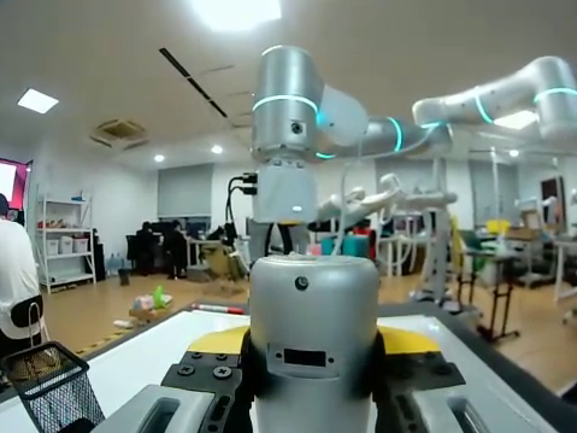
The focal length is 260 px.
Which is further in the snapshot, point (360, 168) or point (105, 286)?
point (360, 168)

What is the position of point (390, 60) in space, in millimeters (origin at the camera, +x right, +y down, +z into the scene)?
(995, -1605, 2104)

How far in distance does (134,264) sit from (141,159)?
7.485 feet

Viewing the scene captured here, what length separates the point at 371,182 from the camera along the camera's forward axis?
15.682 feet

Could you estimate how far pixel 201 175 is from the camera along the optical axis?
5337 millimetres

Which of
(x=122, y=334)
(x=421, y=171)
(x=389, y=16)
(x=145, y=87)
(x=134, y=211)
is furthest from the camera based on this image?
(x=134, y=211)

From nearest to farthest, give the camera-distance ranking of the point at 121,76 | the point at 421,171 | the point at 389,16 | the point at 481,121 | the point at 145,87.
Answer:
the point at 481,121 → the point at 389,16 → the point at 121,76 → the point at 145,87 → the point at 421,171

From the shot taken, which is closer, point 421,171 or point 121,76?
point 121,76

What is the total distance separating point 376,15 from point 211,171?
4532 millimetres

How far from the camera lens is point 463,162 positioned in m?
3.92

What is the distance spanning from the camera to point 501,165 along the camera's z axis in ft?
11.38

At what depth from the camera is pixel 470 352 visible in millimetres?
287

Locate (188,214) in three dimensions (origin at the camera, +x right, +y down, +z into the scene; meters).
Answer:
(-2.203, -0.057, 5.320)

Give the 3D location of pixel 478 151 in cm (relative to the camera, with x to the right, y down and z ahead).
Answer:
(347.9, -124.5, 365.8)

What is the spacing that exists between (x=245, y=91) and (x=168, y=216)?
144.60 inches

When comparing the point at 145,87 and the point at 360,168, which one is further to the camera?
the point at 360,168

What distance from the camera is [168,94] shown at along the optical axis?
2672mm

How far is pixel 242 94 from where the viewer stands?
2932mm

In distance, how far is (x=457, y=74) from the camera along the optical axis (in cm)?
204.8

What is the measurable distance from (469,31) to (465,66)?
0.60 metres

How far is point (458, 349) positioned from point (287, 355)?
0.40 metres

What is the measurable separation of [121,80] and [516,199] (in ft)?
20.96

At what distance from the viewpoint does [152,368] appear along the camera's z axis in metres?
0.29
